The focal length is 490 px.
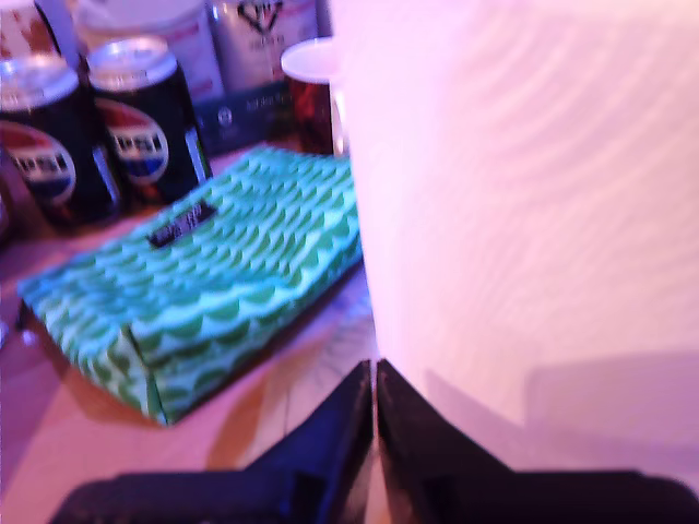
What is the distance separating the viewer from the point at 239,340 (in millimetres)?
259

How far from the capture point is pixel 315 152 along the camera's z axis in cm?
43.3

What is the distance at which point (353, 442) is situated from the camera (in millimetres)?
94

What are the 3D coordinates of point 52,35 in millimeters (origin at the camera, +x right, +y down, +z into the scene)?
(-265, -203, 431)

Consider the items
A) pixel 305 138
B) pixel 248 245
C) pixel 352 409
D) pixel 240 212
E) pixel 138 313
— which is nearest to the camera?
pixel 352 409

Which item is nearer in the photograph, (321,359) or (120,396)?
(120,396)

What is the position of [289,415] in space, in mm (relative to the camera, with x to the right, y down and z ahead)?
(-35, 78, 262)

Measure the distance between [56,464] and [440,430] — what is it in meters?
0.239

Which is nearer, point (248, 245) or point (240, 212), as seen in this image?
point (248, 245)

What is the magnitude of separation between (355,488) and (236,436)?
0.174m

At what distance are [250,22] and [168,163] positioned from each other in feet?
0.467

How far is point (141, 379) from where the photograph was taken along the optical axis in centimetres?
24.5

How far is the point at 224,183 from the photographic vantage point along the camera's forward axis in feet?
1.269

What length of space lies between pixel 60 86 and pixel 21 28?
6.07 inches

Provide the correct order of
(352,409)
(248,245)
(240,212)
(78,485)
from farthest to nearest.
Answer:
(240,212) → (248,245) → (78,485) → (352,409)

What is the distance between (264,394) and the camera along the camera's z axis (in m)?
0.272

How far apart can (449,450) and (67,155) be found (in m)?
0.347

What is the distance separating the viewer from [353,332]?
29.8cm

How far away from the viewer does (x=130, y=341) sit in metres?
0.233

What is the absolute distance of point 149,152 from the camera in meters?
0.356

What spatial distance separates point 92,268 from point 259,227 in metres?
0.108

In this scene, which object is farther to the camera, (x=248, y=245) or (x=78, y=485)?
(x=248, y=245)

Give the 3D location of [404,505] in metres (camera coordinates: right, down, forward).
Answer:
(0.009, 0.043, 0.091)
